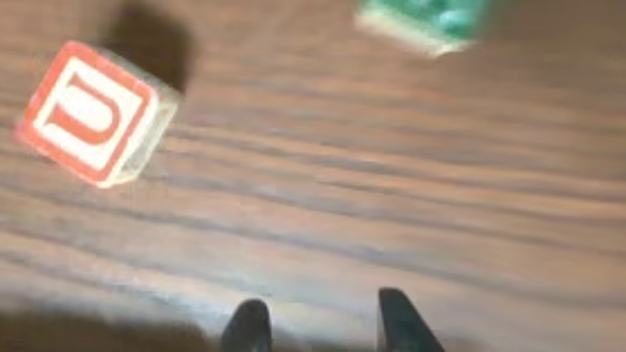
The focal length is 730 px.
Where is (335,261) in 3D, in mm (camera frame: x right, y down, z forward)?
(7, 25, 227)

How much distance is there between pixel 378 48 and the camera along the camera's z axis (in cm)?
22.1

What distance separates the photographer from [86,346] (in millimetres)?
234

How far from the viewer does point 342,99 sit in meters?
0.223

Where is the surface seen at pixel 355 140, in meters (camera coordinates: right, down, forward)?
(0.013, -0.011, 0.224)

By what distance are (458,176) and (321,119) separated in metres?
0.045

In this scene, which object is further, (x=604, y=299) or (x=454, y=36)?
(x=604, y=299)

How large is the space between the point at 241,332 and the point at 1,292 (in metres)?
0.175

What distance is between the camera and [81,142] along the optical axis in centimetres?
19.8

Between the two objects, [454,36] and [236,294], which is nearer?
[454,36]

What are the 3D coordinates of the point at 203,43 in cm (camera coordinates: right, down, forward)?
(-3.4, -4.2, 22.4)

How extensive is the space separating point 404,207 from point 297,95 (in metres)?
0.047

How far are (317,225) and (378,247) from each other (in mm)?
20

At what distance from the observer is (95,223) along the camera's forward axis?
0.757ft

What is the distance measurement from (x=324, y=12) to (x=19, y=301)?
0.434ft

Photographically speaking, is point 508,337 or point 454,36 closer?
point 454,36

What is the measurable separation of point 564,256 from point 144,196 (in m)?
0.129

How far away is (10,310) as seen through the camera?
0.769ft

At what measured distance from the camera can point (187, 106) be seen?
0.226 m

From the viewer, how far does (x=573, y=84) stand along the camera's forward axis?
0.718 ft

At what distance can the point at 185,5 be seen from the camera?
0.224 m
